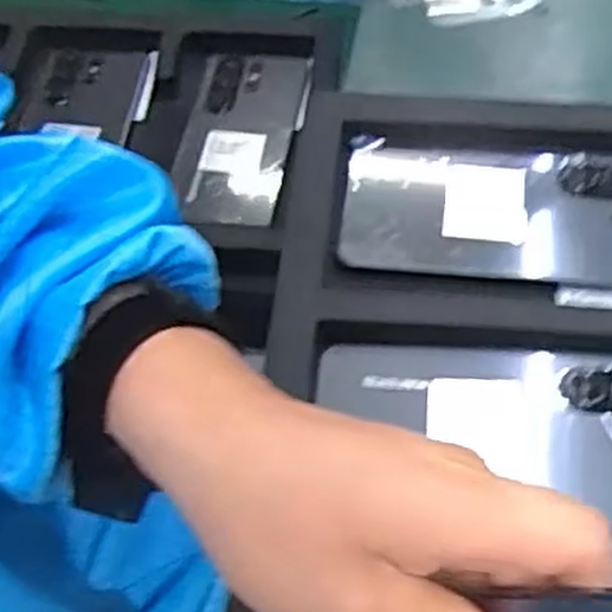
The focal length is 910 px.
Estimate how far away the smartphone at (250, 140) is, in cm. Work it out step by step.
Edge pixels: (265, 54), (212, 224)
Actual size across the view ≈ 12.8 cm
Size in the image = sqrt((265 - 212)^2 + (224 - 54)^2) = 178 px
Distance from the camera = focal length * actual size / size in the image = 910 * 12.8 / 178 = 65.4 cm
